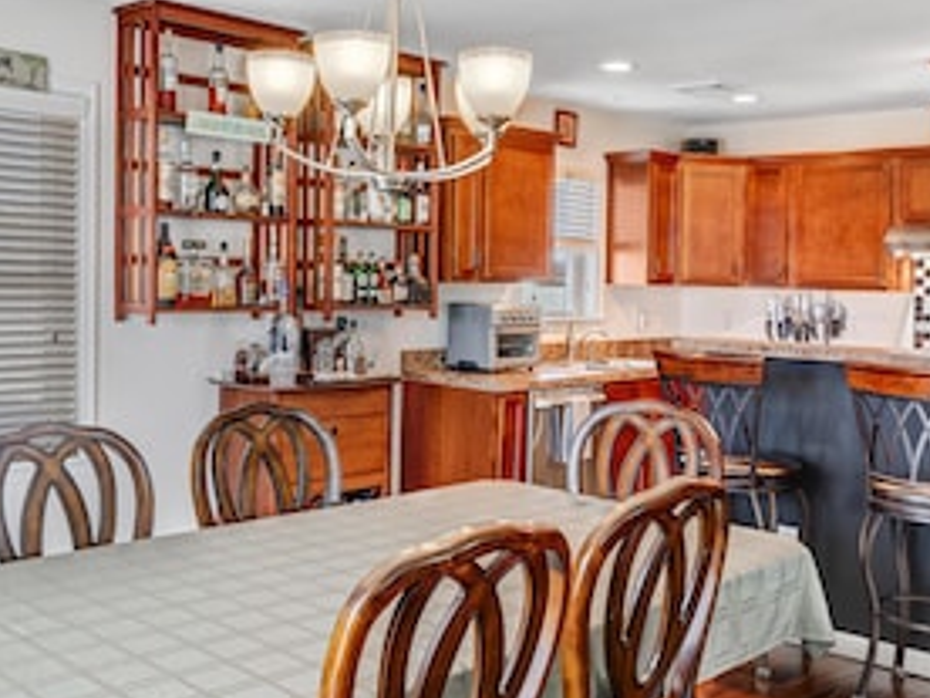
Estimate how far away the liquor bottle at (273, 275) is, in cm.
495.3
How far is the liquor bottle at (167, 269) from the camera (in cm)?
456.2
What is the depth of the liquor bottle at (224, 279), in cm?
475.4
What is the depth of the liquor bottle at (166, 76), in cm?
455.9
